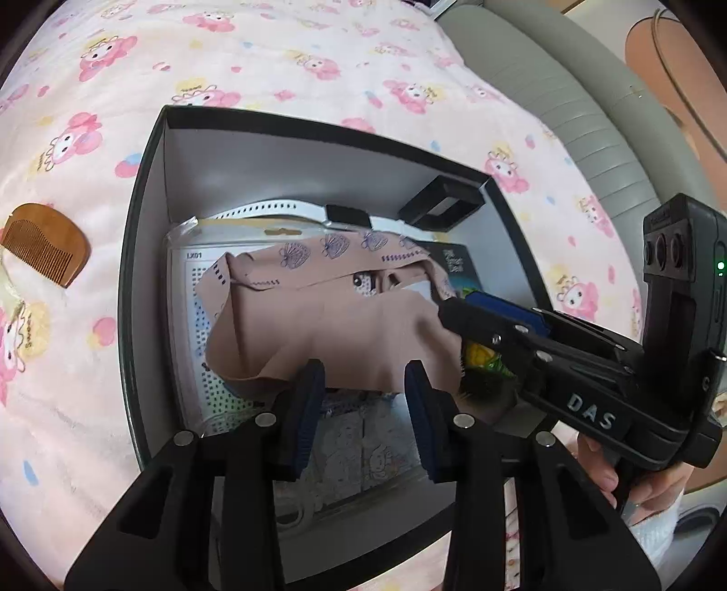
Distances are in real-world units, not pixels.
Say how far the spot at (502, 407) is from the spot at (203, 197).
approximately 314 millimeters

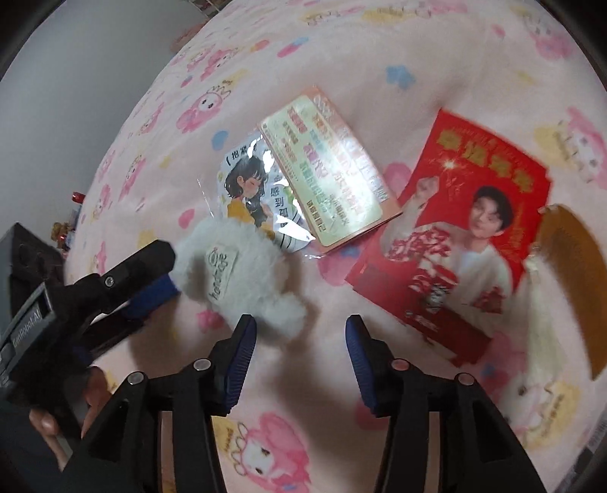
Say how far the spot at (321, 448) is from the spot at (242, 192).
approximately 178 millimeters

